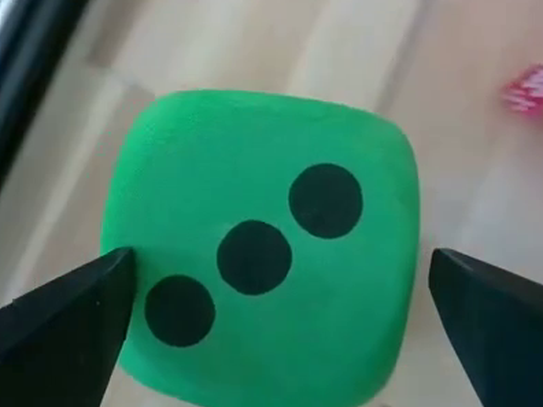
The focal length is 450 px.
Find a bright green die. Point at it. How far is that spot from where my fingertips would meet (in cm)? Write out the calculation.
Where the fingertips would meet: at (287, 264), depth ≈ 11.0 cm
Bright green die: at (263, 255), depth ≈ 10.6 cm
Ahead = object depth - fingertip depth = 10.6 - 11.0 = -0.4 cm
Right of the fingertips ≈ -0.6 cm
Down from the fingertips ≈ -0.3 cm
Straight-line distance = √(ahead² + right² + down²) = √((-0.4)² + (-0.6)² + (-0.3)²) = 0.8 cm
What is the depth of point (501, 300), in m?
0.082
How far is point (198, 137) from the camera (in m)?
0.107
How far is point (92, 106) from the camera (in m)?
0.185
